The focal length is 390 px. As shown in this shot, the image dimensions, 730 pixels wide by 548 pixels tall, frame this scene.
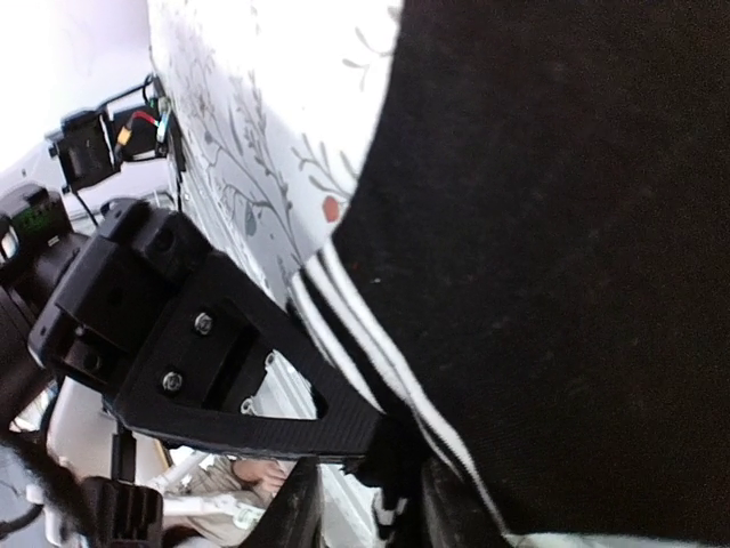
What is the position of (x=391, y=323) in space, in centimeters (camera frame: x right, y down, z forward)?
(0.5, 1.1, 8.1)

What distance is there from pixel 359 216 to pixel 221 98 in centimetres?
12.8

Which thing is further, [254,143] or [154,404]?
[254,143]

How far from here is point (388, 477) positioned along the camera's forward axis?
0.086 m

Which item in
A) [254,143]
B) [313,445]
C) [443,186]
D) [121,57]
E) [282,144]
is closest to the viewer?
[443,186]

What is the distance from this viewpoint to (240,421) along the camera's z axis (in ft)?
0.315

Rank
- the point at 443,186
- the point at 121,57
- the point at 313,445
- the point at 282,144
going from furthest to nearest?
1. the point at 121,57
2. the point at 282,144
3. the point at 313,445
4. the point at 443,186

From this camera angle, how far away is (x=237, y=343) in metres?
0.131

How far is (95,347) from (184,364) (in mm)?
33

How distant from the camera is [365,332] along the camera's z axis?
3.43 inches

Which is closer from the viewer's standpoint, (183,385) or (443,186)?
(443,186)

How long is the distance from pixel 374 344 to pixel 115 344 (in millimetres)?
83

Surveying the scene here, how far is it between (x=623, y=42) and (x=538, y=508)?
3.07 inches

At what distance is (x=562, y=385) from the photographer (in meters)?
0.052

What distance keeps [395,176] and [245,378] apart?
9.7cm

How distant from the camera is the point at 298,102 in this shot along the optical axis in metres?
0.096

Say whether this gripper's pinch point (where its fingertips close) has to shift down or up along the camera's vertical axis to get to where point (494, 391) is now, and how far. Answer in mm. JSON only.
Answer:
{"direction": "up", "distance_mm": 31}

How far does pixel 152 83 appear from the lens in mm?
407

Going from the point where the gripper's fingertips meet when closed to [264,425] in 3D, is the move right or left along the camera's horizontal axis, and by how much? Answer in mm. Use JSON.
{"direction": "left", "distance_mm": 29}

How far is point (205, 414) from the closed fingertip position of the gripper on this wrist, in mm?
48

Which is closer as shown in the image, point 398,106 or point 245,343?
point 398,106

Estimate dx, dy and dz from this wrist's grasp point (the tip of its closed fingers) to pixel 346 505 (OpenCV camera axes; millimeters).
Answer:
(-15, 96, 123)

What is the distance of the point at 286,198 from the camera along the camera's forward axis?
0.415ft

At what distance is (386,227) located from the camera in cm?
7.6

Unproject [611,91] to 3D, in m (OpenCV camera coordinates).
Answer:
(0.026, -0.019, 0.033)

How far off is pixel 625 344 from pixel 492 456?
40mm

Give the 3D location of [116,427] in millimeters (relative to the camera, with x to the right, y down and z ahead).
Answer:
(-93, 58, 116)
